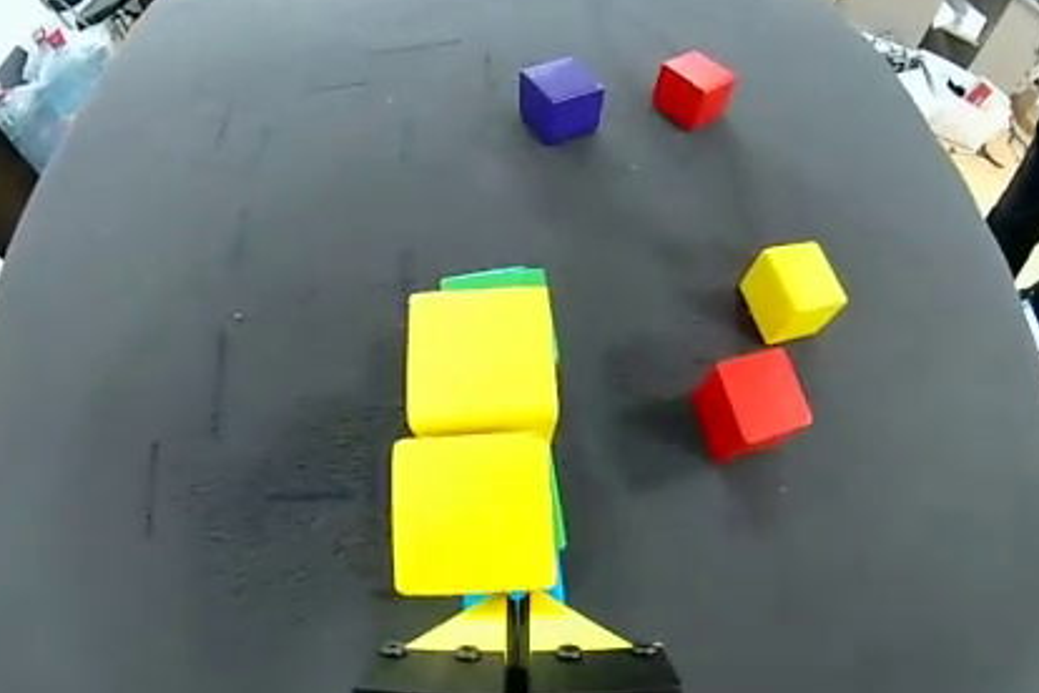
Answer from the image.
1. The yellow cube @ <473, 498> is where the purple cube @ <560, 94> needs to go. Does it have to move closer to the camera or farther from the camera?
closer
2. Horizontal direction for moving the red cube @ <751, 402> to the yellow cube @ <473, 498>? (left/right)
left
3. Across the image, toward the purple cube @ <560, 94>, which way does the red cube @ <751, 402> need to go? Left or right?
left
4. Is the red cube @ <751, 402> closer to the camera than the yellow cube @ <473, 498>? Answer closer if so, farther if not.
farther
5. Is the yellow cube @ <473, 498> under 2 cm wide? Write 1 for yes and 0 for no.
0
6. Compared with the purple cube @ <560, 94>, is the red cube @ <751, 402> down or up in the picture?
down
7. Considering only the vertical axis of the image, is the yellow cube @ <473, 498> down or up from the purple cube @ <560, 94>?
down
